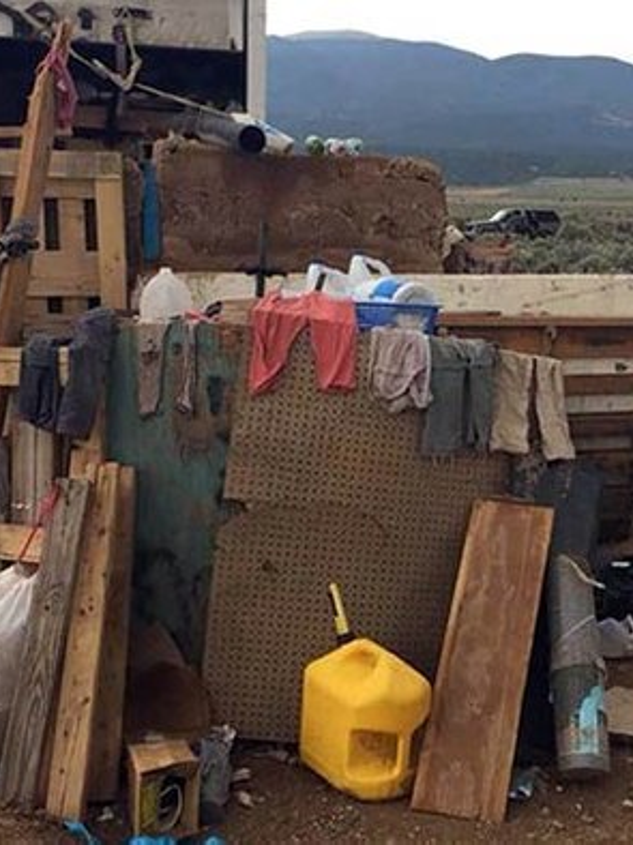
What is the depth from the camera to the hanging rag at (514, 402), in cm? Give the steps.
Opposite edges: (516, 352), (509, 454)
Physical size across the view ≈ 36.2 cm
Apparent size = √((516 − 509)² + (454 − 352)²) = 102 px
Focal length ≈ 1310 px
Distance = focal length × physical size / apparent size = 1310 × 36.2 / 102 = 464.9 cm
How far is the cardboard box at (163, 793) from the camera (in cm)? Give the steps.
Opposite edges: (163, 737), (163, 835)
Physical size across the view ≈ 28.1 cm
Apparent size = 835 − 737 = 98 px
Distance = focal length × physical size / apparent size = 1310 × 28.1 / 98 = 375.6 cm
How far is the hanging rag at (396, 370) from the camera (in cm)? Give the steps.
Opposite edges: (399, 328), (399, 414)
Physical size across the view ≈ 29.2 cm
Apparent size = 414 − 328 = 86 px
Distance = focal length × physical size / apparent size = 1310 × 29.2 / 86 = 444.8 cm
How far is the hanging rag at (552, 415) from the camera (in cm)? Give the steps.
Opposite edges: (544, 356), (559, 460)
Physical size across the view ≈ 37.7 cm
Apparent size = √((559 − 544)² + (460 − 356)²) = 105 px
Distance = focal length × physical size / apparent size = 1310 × 37.7 / 105 = 470.4 cm
